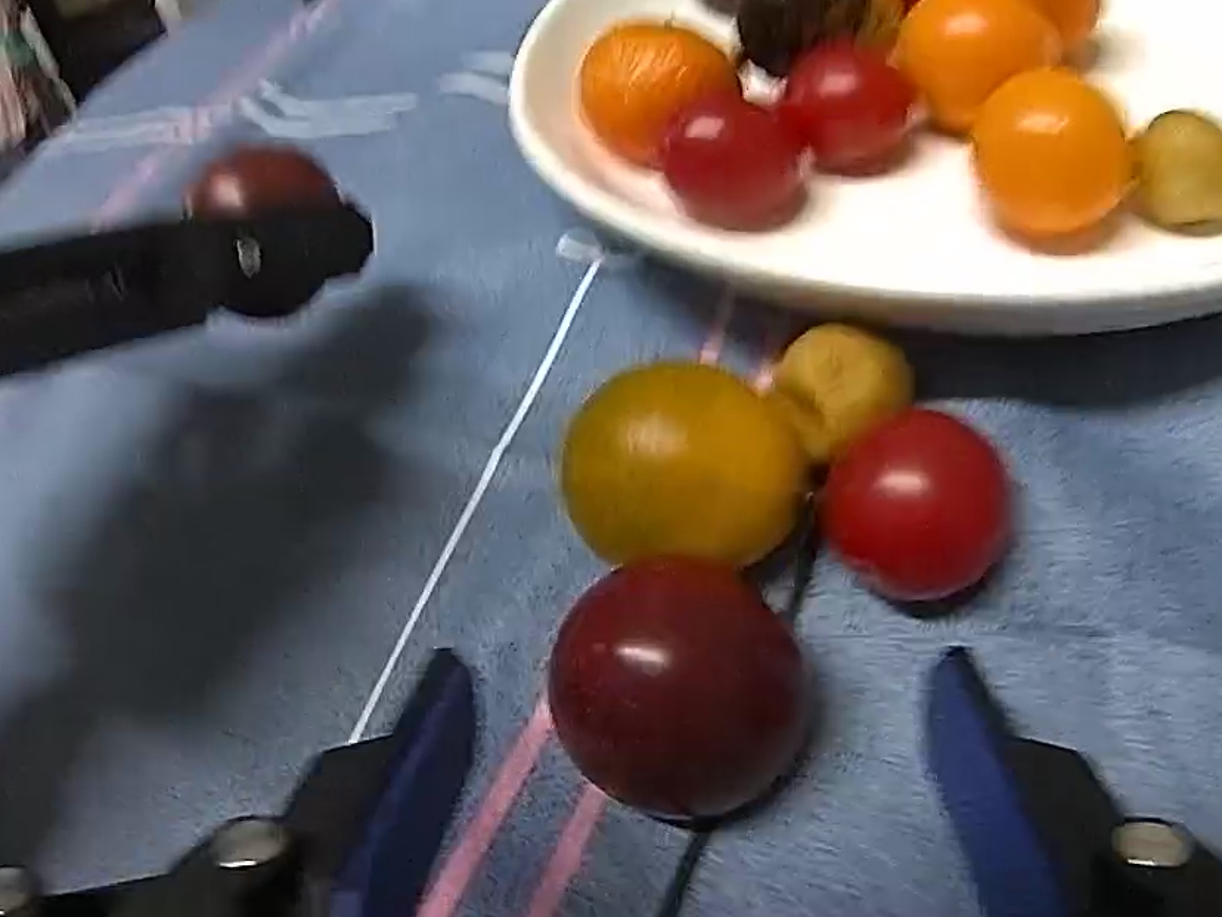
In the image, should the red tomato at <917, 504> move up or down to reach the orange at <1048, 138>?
up
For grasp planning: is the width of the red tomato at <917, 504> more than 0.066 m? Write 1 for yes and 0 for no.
0
